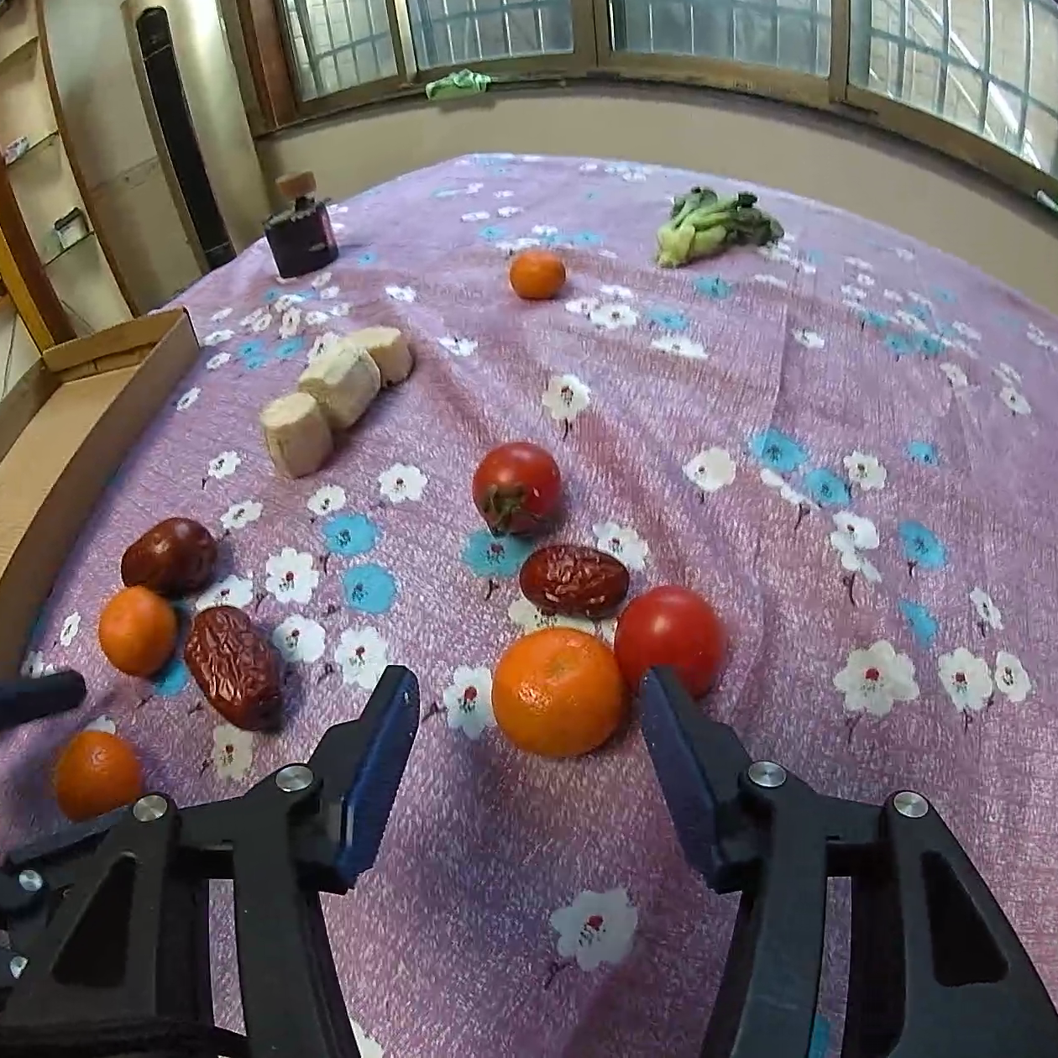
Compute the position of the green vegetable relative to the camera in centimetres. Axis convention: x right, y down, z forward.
13.0, -23.3, 30.5
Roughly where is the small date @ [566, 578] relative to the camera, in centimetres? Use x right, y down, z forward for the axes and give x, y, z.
1.1, 1.0, 15.0
